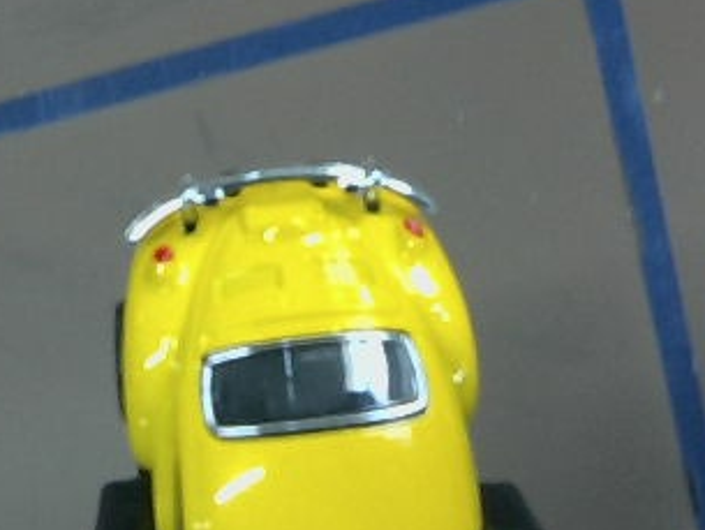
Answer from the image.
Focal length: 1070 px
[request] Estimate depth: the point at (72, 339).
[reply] about 335 millimetres
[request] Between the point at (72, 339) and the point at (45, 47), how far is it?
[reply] about 93 millimetres
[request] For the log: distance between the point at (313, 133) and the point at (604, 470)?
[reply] about 146 millimetres
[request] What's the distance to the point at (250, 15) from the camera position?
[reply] about 305 millimetres
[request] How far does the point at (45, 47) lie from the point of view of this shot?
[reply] about 303 millimetres
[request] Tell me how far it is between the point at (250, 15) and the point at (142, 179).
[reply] about 60 millimetres
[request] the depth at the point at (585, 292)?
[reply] about 342 millimetres
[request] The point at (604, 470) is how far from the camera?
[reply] about 363 millimetres
